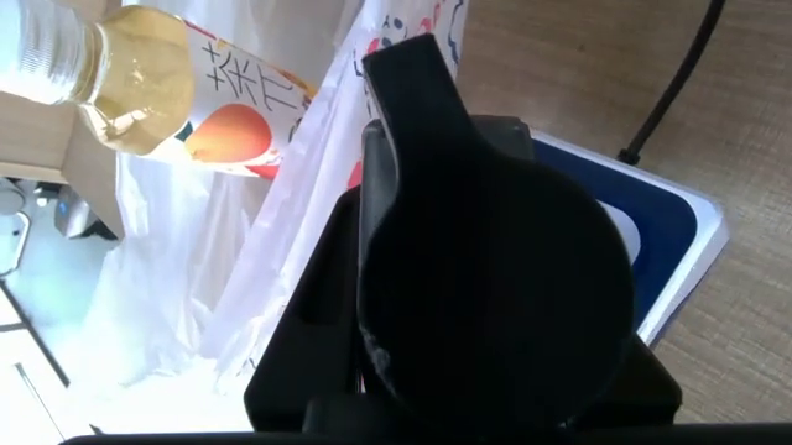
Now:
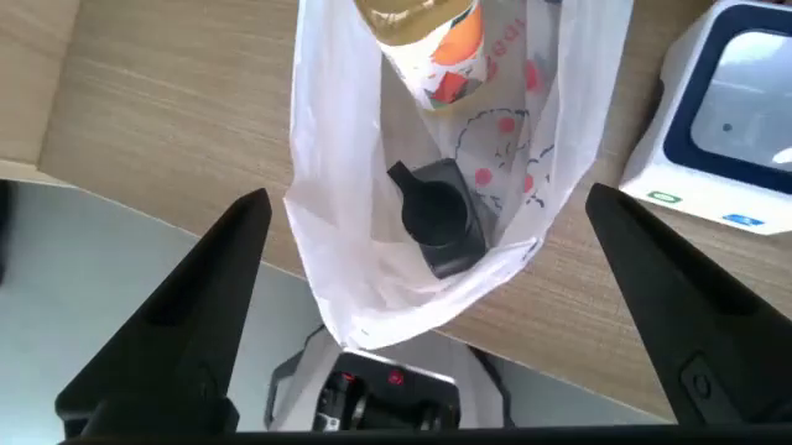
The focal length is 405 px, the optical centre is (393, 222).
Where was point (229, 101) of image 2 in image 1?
hidden
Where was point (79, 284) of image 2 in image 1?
hidden
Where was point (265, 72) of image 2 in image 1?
hidden
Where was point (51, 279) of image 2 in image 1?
hidden
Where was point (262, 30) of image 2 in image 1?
hidden
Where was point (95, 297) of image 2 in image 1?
hidden
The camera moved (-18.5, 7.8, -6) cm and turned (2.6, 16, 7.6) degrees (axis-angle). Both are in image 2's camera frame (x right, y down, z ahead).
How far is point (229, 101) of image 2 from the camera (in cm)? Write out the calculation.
In image 1: hidden, so can't triangulate
Estimated depth ≈ 35.9 cm
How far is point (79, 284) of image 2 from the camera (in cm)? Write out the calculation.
In image 1: hidden, so can't triangulate
Estimated depth ≈ 132.3 cm
